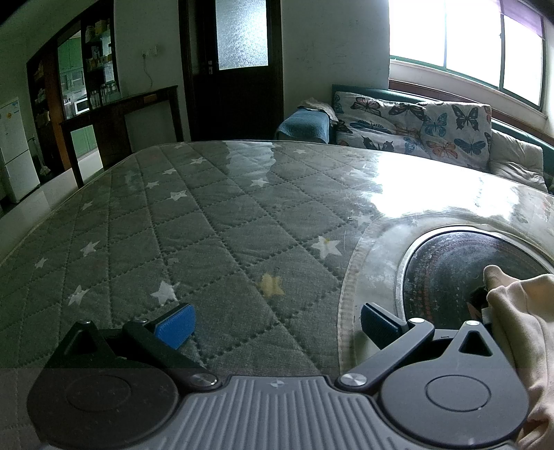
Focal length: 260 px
The distance between the lens and the point at (418,166) is 36 centimeters.
Along the viewing axis, the point at (399,75) lies beyond the point at (417,117) by 47 centimeters.
Between the point at (219,268) and the point at (490,222), the one more in the foreground is the point at (219,268).
The point at (417,152) has a depth from the camera of 132 centimeters.
Measured from the camera, the point at (354,206) is 26 centimeters away.
The actual distance between the point at (490,222) and the point at (219,268) is close to 32 centimeters.
